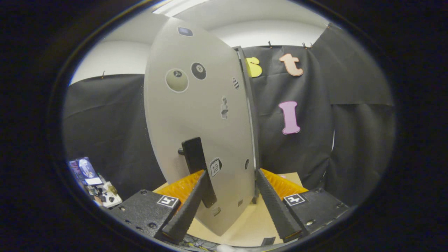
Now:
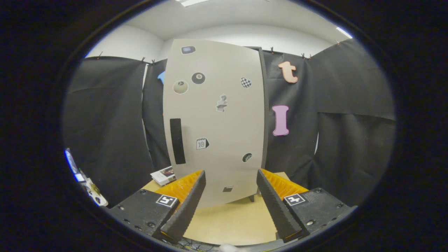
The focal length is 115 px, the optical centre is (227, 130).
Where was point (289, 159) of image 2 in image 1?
[304, 158]
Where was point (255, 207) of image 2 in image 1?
[258, 209]
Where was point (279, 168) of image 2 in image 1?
[292, 168]
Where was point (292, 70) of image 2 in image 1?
[295, 62]
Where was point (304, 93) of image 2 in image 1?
[313, 85]
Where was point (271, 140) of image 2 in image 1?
[282, 139]
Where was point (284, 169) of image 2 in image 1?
[297, 169]
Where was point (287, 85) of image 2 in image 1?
[292, 78]
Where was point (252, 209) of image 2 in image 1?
[255, 211]
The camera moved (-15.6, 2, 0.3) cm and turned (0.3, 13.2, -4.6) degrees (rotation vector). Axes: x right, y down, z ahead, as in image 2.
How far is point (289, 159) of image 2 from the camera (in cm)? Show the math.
In image 1: (304, 158)
Lens distortion: too large to triangulate
Depth by eye: about 100.7 cm
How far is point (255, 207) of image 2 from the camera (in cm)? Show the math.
In image 1: (258, 209)
Lens distortion: too large to triangulate
Depth by eye: about 50.6 cm
